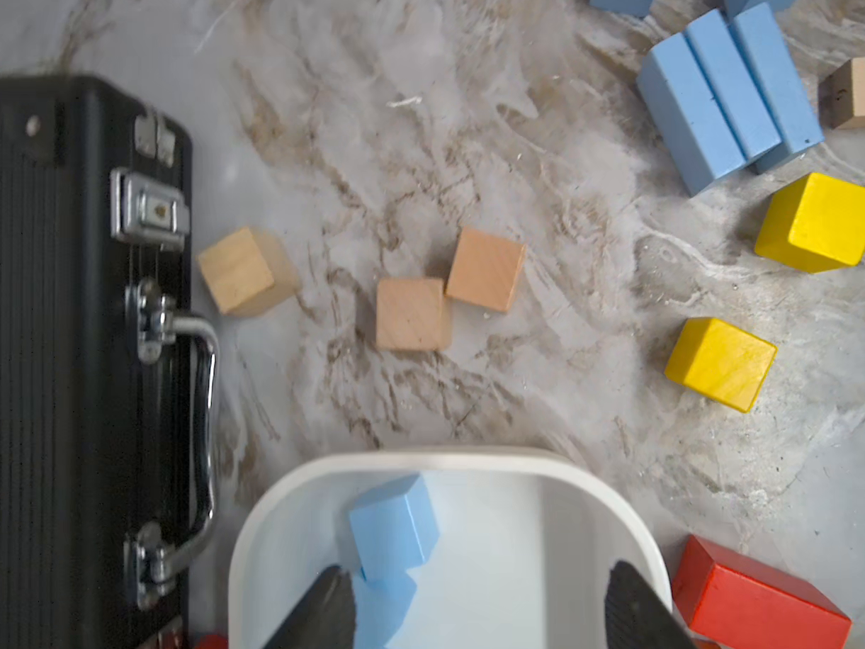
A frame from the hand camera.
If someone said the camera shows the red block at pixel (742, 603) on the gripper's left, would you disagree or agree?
disagree
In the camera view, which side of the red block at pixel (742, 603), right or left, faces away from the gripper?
right
